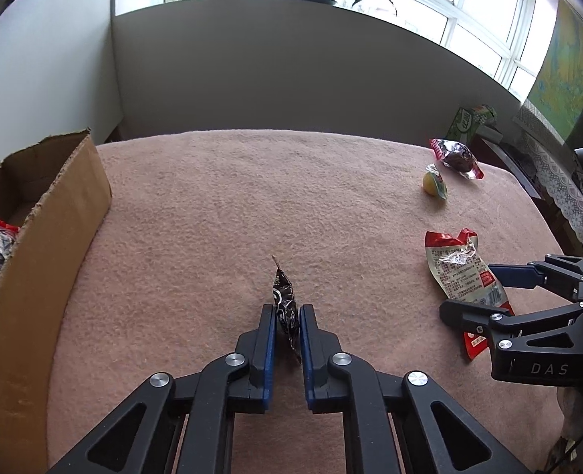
distance from camera to the pink-covered desk seen at (x=220, y=206) ... 17.2 cm.
the black candy seen at (x=285, y=302) camera distance ... 11.8 cm.
depth difference (point (x=385, y=227) farther than point (x=474, y=367)) ... 6.8 cm.
point (x=255, y=420) depth from viewpoint ... 9.0 cm.
